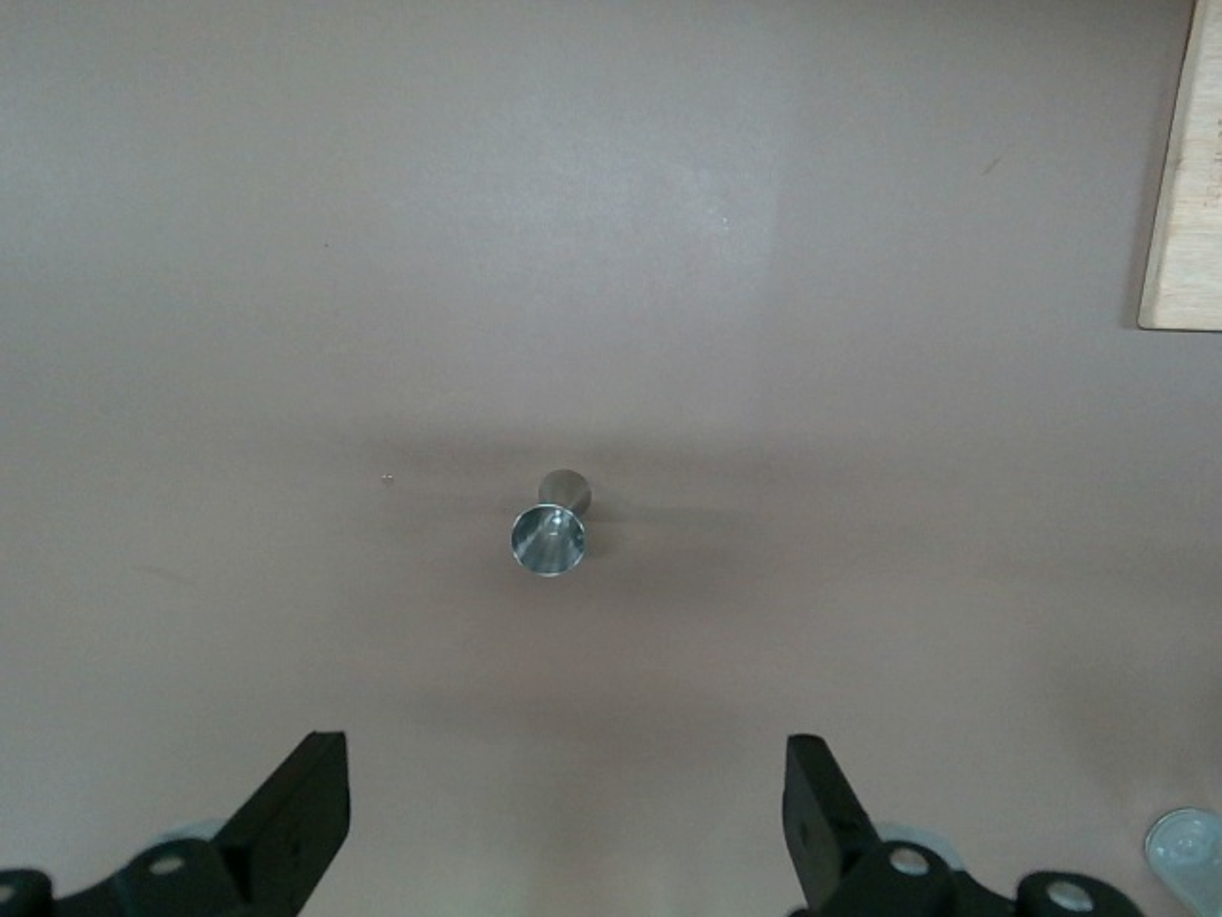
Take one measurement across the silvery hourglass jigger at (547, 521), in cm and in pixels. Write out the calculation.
Real size ~ 4.3 cm
Opposite edges: (517, 518), (584, 526)
Size in pixels = sqrt((584 - 517)**2 + (526 - 518)**2) = 67 px
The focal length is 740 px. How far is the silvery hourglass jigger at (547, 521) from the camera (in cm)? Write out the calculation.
Depth = focal length * real size / size in pixels = 740 * 4.3 / 67 = 47.5 cm
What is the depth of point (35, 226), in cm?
53.6
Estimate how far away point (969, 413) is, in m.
0.565
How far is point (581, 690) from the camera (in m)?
0.618
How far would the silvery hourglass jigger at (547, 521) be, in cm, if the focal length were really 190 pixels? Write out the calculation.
Depth = focal length * real size / size in pixels = 190 * 4.3 / 67 = 12.2 cm
